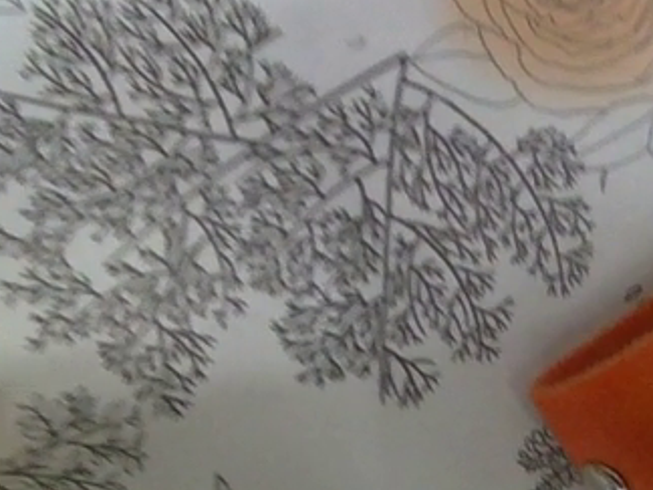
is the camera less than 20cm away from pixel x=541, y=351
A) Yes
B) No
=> A)
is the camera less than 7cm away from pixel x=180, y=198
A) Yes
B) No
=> B)
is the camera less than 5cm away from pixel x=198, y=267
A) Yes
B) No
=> B)
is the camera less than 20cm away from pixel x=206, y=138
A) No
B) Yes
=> B)
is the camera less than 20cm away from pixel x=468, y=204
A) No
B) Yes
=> B)
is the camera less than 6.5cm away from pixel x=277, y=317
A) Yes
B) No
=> B)
